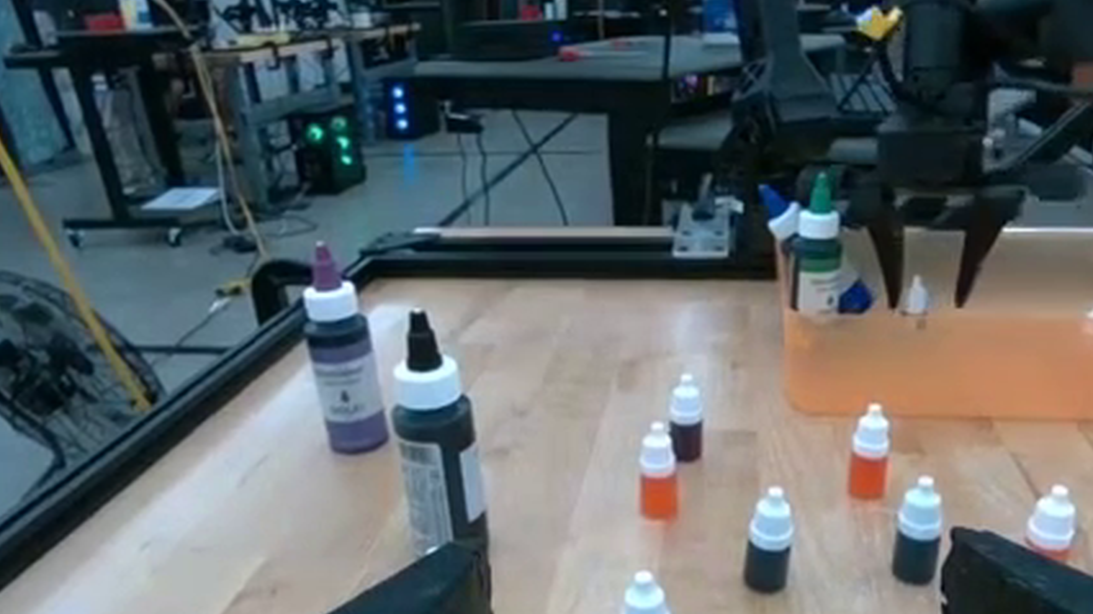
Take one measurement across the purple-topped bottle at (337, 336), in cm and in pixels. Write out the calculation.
Real size ≈ 12.1 cm
Endpoints: (319, 245), (362, 454)
Size in pixels = √((362 - 319)² + (454 - 245)²) = 213 px
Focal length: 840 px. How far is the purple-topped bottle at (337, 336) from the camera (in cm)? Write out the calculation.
Distance = focal length · real size / size in pixels = 840 · 12.1 / 213 = 47.7 cm
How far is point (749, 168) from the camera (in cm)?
71.3
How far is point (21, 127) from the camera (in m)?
4.20
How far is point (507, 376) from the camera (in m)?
0.58
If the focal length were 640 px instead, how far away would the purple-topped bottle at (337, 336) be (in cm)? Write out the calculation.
Distance = focal length · real size / size in pixels = 640 · 12.1 / 213 = 36.4 cm
